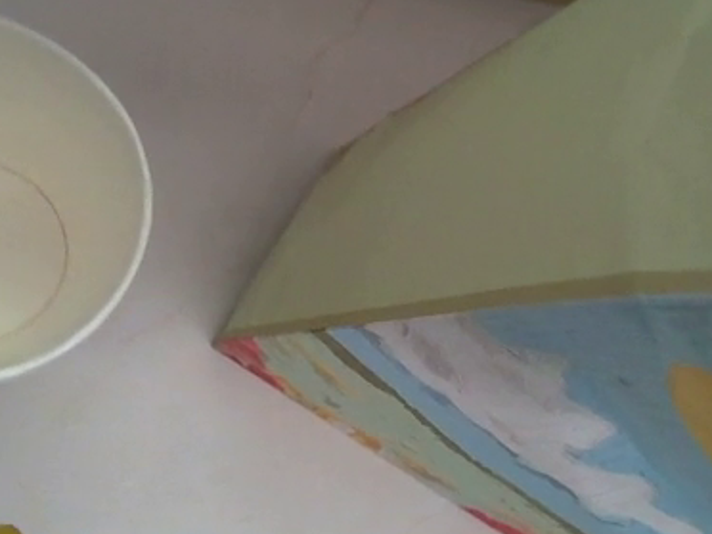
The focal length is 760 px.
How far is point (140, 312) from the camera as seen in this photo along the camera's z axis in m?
0.305

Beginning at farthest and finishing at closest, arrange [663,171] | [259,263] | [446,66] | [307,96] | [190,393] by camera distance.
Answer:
[446,66], [307,96], [259,263], [190,393], [663,171]

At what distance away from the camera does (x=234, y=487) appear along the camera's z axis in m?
0.311

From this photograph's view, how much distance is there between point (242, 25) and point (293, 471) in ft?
0.651

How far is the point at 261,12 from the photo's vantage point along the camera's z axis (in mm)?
348

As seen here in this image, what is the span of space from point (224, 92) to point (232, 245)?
0.068 metres

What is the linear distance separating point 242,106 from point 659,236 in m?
0.257

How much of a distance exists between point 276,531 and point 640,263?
248 mm

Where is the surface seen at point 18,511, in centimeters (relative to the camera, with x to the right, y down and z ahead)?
(-12.2, 8.9, 27.6)

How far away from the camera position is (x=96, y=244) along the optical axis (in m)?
0.237

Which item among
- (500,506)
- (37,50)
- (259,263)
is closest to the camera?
(37,50)

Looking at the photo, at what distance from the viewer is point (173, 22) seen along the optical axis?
329 millimetres

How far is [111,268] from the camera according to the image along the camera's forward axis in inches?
8.15

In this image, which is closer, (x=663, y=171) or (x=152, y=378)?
(x=663, y=171)

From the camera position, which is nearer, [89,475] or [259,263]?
[89,475]

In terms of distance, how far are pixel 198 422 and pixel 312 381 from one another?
0.240 feet

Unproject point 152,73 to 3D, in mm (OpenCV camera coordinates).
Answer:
(-85, -81, 321)

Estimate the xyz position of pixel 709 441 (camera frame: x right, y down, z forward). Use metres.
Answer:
(0.062, 0.031, 0.129)

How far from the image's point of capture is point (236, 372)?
0.319m

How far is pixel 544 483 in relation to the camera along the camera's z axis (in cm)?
20.7

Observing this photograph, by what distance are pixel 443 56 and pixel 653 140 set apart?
0.926 ft

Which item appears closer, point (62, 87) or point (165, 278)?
point (62, 87)

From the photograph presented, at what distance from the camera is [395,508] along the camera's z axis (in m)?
0.341
